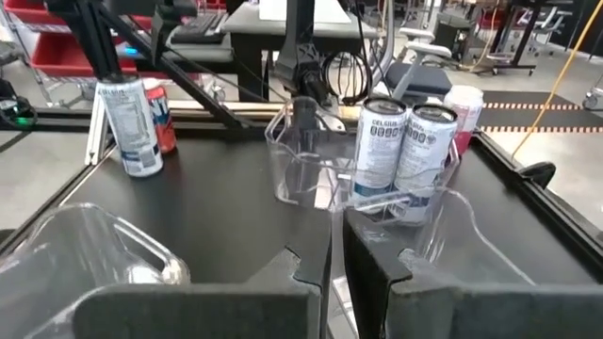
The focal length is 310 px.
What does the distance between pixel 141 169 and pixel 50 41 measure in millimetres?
2678

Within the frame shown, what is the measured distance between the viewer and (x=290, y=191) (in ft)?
1.51

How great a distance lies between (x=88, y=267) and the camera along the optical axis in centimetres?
29.6

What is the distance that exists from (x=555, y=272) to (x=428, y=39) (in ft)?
6.62

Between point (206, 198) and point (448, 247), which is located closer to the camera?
point (448, 247)

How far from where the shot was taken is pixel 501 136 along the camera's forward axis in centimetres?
260.9

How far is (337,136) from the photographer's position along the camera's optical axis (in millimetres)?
619

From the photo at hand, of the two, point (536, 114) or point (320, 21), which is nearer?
point (320, 21)

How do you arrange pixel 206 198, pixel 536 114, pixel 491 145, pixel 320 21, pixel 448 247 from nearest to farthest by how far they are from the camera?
pixel 448 247 < pixel 206 198 < pixel 491 145 < pixel 320 21 < pixel 536 114

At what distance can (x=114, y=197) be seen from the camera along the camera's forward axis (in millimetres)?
455

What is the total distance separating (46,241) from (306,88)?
0.44 metres

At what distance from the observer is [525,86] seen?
3.77 m

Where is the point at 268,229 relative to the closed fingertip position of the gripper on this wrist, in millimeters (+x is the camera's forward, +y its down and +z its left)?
(306, 60, 62)

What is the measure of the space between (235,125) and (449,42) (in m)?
3.92

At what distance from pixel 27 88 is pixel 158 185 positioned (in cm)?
315.1

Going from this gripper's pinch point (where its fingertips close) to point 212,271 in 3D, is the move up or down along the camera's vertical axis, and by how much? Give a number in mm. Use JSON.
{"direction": "down", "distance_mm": 98}

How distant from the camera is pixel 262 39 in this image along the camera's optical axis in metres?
0.88

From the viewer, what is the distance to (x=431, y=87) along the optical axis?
187.7cm

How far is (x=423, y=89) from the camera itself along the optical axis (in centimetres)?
189.6

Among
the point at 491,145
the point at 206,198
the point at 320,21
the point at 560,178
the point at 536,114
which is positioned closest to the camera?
the point at 206,198

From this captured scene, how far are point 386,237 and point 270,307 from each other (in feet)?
0.17

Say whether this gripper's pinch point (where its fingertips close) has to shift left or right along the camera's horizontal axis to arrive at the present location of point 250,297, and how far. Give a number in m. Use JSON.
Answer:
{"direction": "left", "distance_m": 0.017}

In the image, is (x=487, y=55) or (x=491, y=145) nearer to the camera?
(x=491, y=145)

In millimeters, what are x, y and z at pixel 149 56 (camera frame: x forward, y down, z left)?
(529, -202, 273)

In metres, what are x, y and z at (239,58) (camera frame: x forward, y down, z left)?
(0.921, -0.341, 0.200)

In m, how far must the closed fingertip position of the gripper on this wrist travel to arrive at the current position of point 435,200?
0.27

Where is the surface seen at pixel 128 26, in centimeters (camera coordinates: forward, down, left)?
(51.1, -24.5, 30.0)
